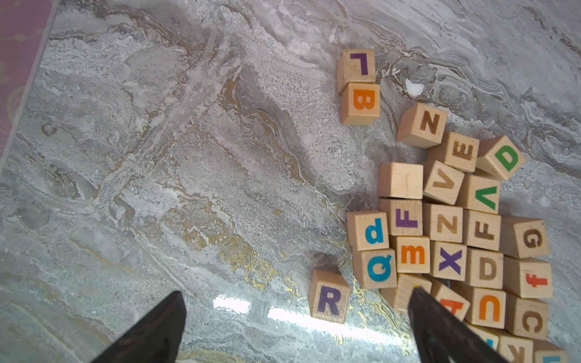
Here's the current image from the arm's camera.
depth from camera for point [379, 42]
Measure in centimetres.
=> 23.8 centimetres.
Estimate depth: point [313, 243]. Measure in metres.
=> 0.227 metres.
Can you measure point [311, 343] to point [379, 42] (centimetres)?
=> 29.5 centimetres.
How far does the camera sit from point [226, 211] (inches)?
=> 9.0 inches.
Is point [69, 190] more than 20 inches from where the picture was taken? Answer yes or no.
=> No.
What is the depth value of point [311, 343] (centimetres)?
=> 22.4 centimetres.
